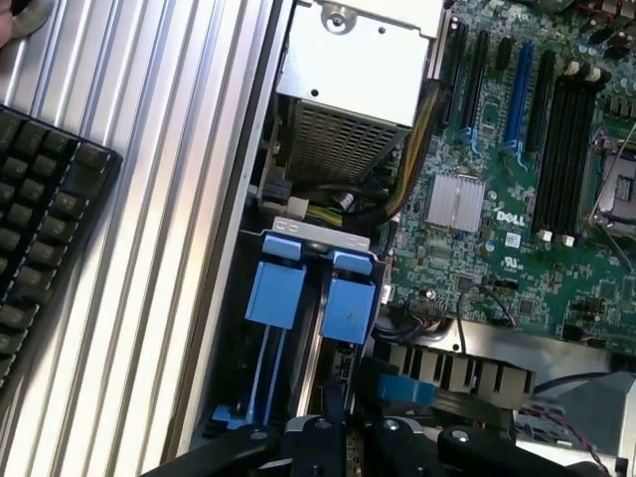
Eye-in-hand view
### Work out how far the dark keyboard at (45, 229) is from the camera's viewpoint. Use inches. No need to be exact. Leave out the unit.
11

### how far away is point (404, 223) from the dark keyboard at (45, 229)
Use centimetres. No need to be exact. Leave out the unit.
27

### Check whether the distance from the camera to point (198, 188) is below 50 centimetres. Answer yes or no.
yes

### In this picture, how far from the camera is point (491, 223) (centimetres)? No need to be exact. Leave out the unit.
33

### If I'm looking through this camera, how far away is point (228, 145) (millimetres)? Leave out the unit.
330

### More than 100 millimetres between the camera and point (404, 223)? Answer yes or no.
yes

